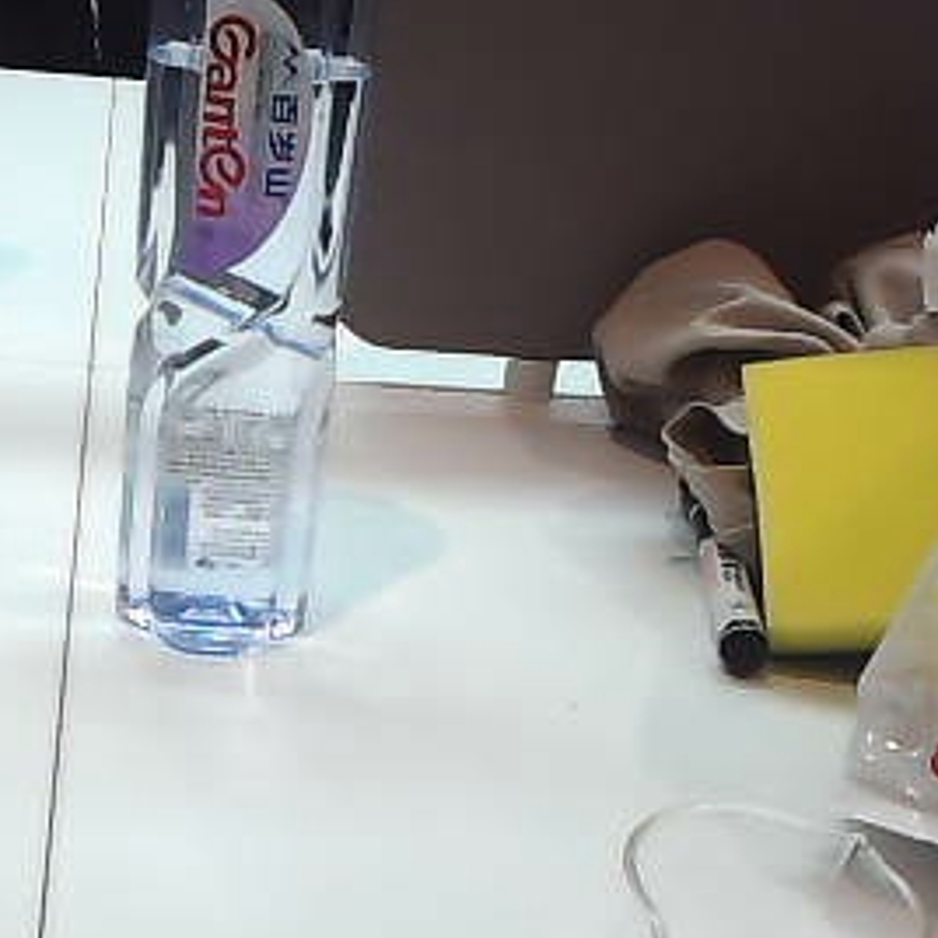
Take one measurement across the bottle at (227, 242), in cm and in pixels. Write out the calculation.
True span: about 5.7 cm
Edge pixels: (141, 232), (342, 256)
Span in pixels = sqrt((342 - 141)^2 + (256 - 232)^2) = 202 px
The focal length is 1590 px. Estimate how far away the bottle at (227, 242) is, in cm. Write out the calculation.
Depth = focal length * true span / span in pixels = 1590 * 5.7 / 202 = 44.9 cm
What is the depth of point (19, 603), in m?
0.511
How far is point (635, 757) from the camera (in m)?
0.462
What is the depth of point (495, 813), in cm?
43.0
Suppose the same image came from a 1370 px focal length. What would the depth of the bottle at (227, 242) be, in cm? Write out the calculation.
Depth = focal length * true span / span in pixels = 1370 * 5.7 / 202 = 38.7 cm
